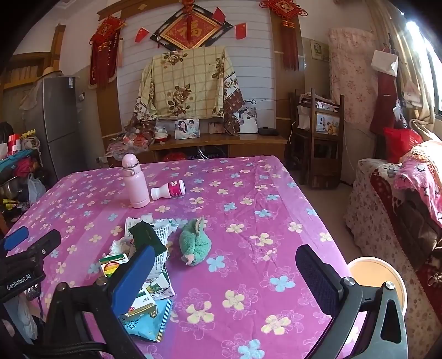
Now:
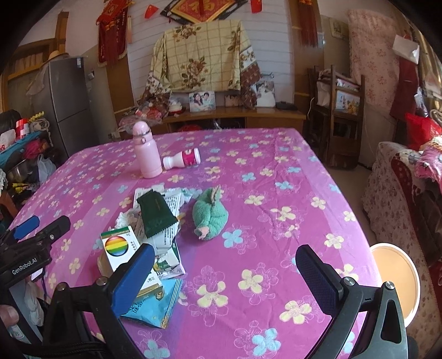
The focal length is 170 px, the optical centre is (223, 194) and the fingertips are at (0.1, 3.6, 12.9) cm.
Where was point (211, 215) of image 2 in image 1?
[196, 243]
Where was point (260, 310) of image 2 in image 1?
[243, 324]
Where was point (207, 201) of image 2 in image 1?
[191, 231]
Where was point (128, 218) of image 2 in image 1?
[121, 246]
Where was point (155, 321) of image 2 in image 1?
[151, 336]
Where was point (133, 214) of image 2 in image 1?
[125, 243]
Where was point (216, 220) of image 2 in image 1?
[201, 248]
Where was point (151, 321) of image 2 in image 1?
[147, 336]
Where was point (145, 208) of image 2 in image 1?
[137, 237]
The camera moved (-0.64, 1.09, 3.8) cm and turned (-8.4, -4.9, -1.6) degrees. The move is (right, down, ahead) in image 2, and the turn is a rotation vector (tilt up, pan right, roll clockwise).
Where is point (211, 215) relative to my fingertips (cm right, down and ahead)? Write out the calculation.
Match in image 1: (196, 243)
Lens distortion: small
With the camera's turn undone = (196, 243) rotated by (8.4, 4.9, 1.6) degrees = (210, 216)
Shift in x = 210 − 211 = -1 px, too small to triangulate
Estimated depth ≈ 27.7 cm
Right of the camera = (x − centre x) × depth ÷ focal length = (211 − 223) × 27.7 ÷ 170 = -2.0 cm
Down from the camera = (y − centre y) × depth ÷ focal length = (215 − 194) × 27.7 ÷ 170 = 3.4 cm
From the fingertips = (right, down, depth) − fingertips = (-2.0, 3.4, 27.7) − (0.1, 3.6, 12.9) = (-2.1, -0.2, 14.8) cm
Would the fingertips close on that exact spot? no
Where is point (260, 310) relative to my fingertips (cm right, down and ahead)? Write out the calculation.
Match in image 1: (243, 324)
Lens distortion: too large to triangulate
Estimated depth ≈ 18.4 cm
Right of the camera ≈ 4.8 cm
Down from the camera ≈ 15.4 cm
From the fingertips = (right, down, depth) − fingertips = (4.8, 15.4, 18.4) − (0.1, 3.6, 12.9) = (4.7, 11.8, 5.5) cm
Would the fingertips close on that exact spot? no
